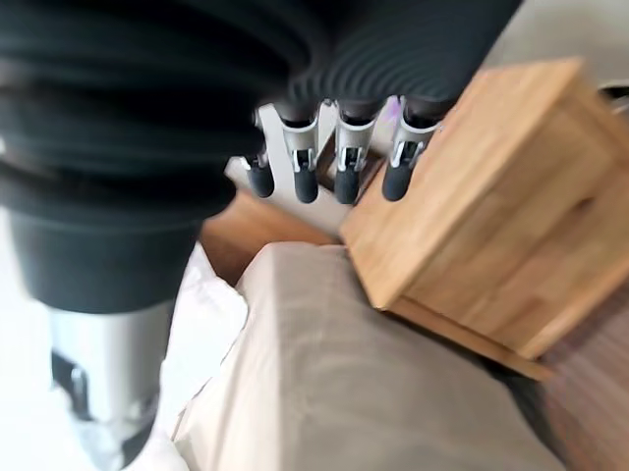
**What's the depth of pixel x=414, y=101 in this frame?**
109 mm

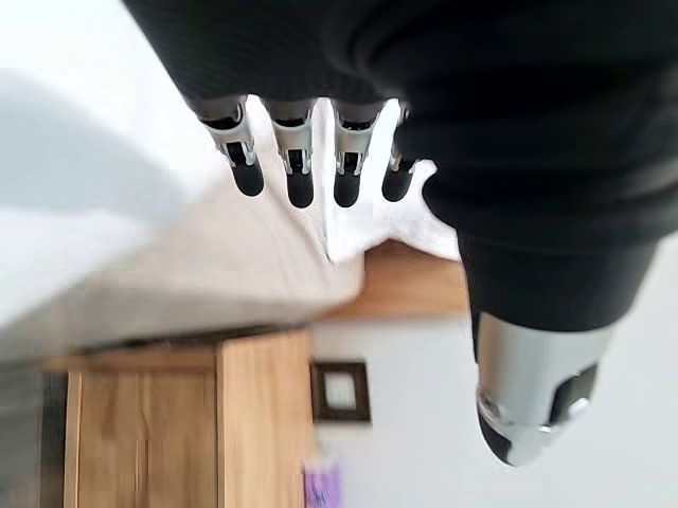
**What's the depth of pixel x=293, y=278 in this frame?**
450 mm

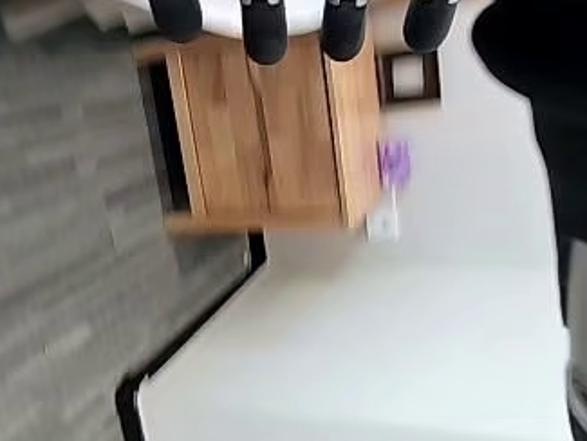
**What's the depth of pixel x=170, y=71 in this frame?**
1082 mm

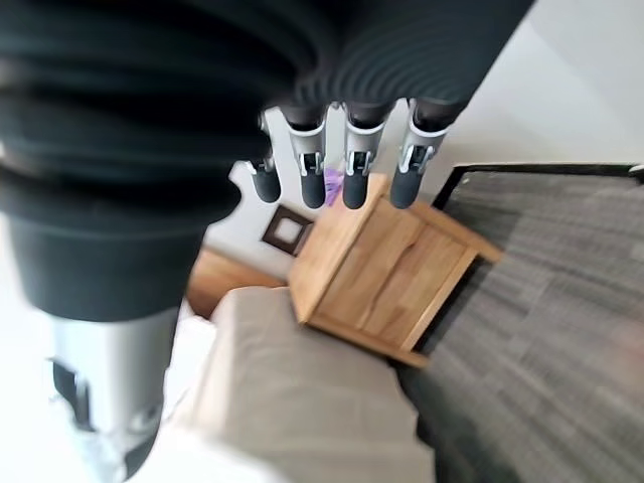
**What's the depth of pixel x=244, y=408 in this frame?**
508 mm

